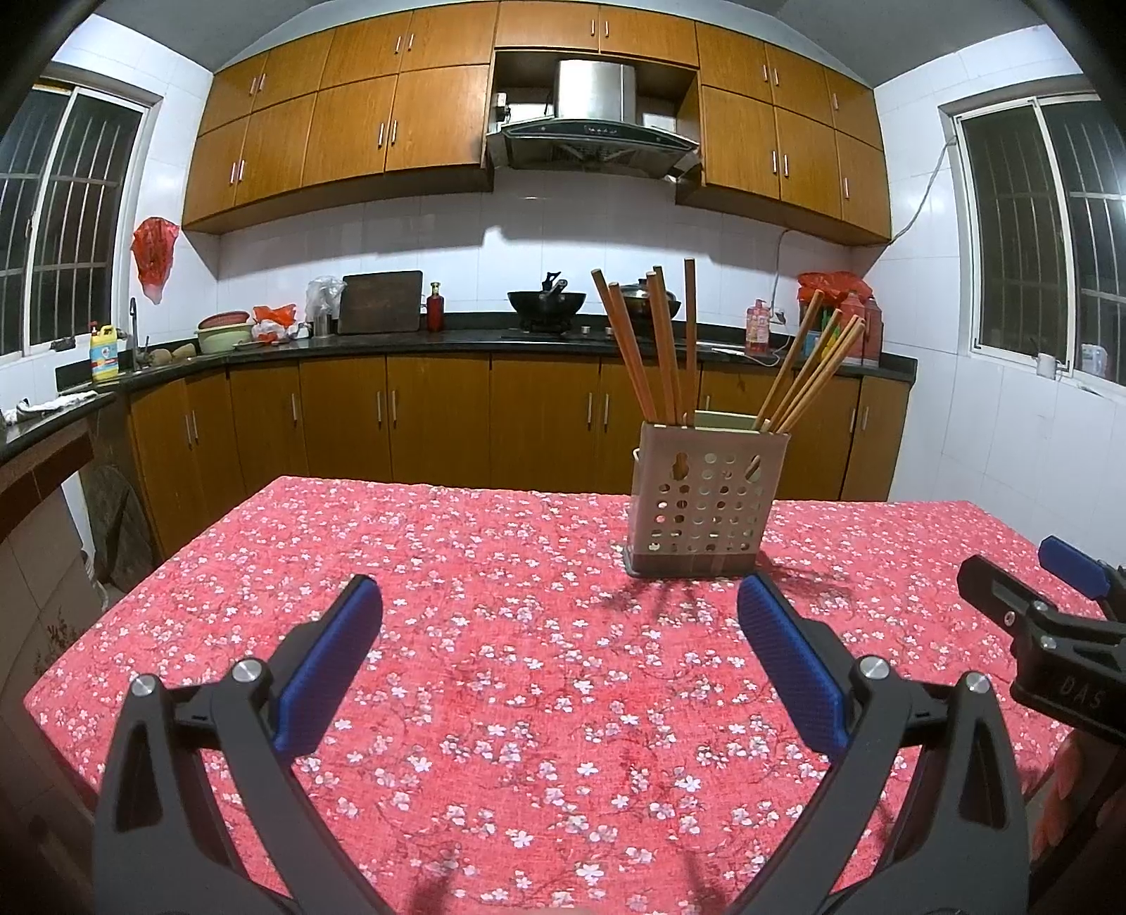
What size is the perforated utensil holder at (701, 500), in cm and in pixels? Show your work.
Physical size ≈ 15.5 cm
Edges: (697, 577), (715, 412)
Apparent size = √((715 − 697)² + (577 − 412)²) = 166 px
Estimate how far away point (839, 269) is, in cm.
191.0
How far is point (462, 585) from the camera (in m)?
0.353
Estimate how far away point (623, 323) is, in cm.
28.3
